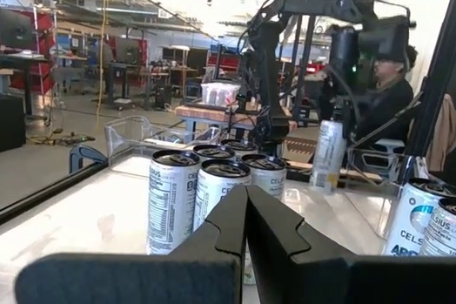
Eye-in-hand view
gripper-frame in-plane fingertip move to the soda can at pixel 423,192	right: 0.21m; down: 0.09m
